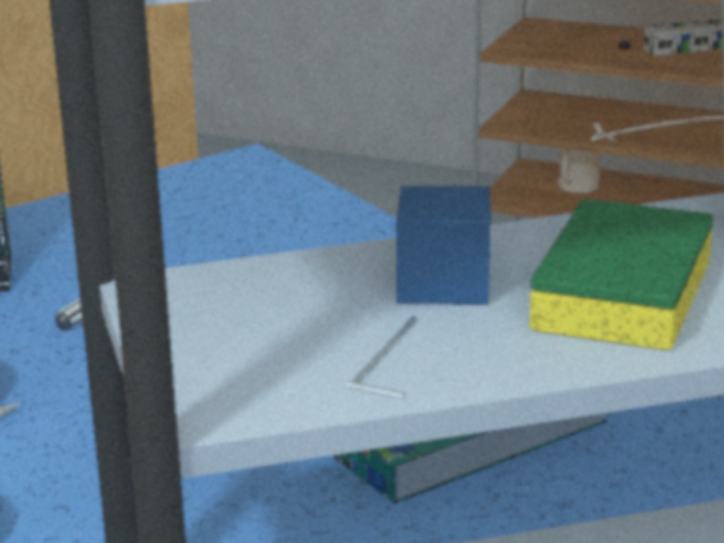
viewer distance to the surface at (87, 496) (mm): 935
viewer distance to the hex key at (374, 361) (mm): 662
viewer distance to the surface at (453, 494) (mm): 935
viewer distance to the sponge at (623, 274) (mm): 680
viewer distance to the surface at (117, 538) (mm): 796
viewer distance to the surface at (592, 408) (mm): 650
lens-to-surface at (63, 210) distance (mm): 1334
